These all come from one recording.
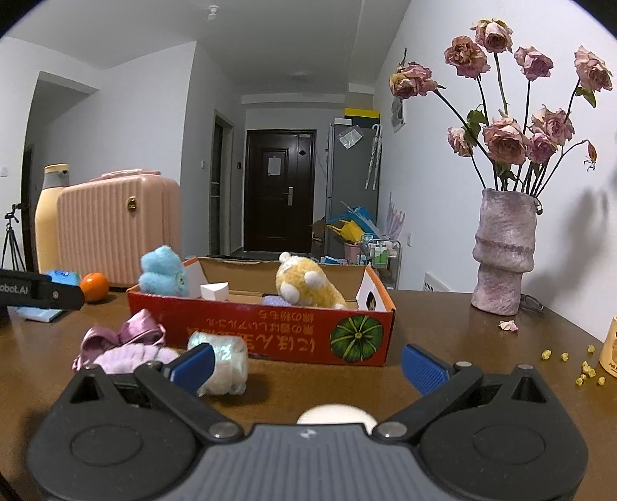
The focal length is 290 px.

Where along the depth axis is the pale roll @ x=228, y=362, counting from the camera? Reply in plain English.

Its depth is about 0.2 m.

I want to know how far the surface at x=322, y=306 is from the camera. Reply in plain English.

Approximately 0.3 m.

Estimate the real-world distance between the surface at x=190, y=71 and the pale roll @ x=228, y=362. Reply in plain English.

Around 3.1 m, point to point.

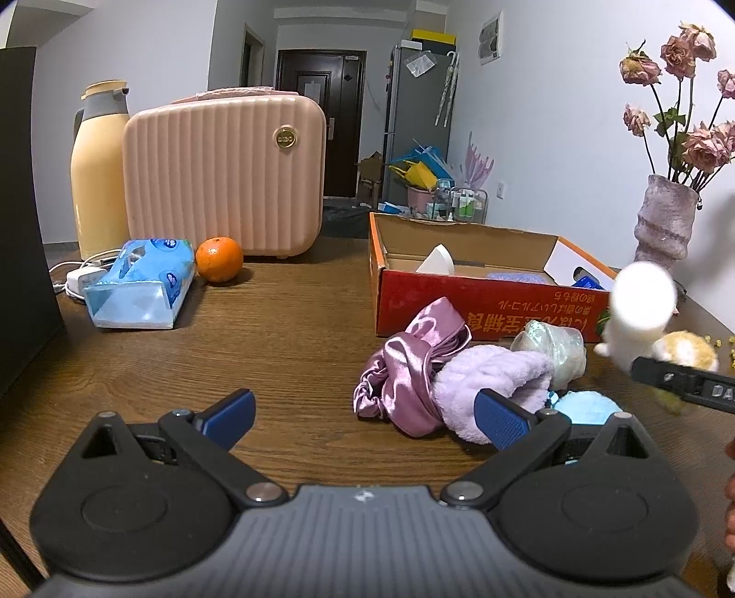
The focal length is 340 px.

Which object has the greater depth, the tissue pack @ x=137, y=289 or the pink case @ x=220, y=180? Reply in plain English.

Probably the pink case.

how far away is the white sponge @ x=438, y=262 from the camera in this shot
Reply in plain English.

Approximately 0.4 m.

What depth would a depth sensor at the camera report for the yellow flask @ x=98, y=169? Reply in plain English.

0.4 m.

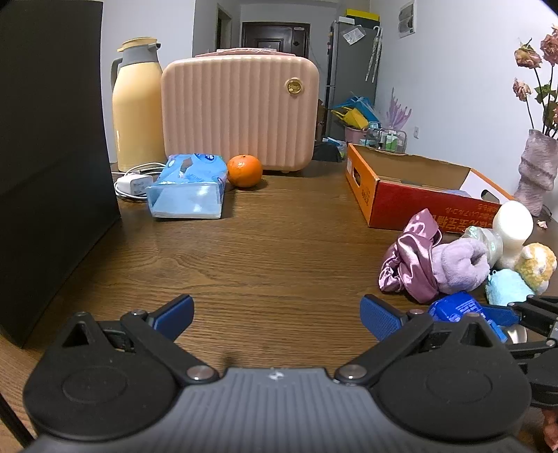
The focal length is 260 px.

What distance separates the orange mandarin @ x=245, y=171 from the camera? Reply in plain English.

Roughly 0.4 m.

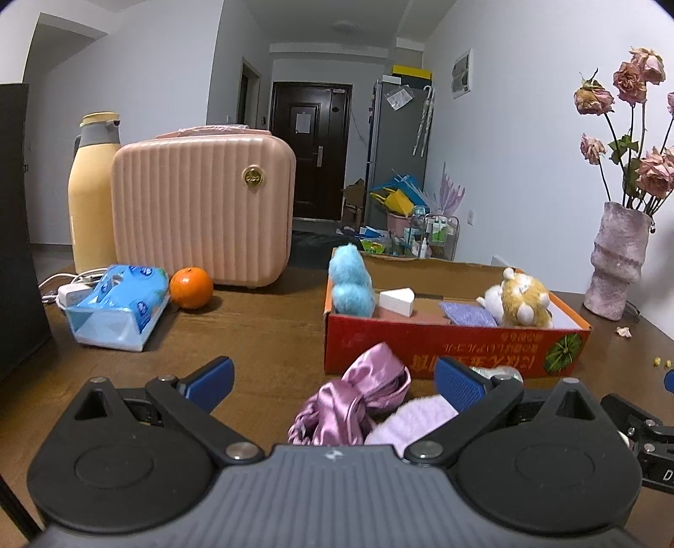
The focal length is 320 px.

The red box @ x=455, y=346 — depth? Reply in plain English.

It's 0.3 m away.

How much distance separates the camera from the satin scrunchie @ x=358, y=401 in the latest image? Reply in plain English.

About 0.2 m from the camera.

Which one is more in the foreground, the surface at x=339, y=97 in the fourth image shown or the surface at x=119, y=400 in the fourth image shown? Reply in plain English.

Closer: the surface at x=119, y=400 in the fourth image shown

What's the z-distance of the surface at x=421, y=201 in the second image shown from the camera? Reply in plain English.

Somewhere near 2.5 m.

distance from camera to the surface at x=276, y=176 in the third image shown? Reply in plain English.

0.5 m, roughly.

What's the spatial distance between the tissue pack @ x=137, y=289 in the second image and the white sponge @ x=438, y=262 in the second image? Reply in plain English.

Roughly 0.3 m.

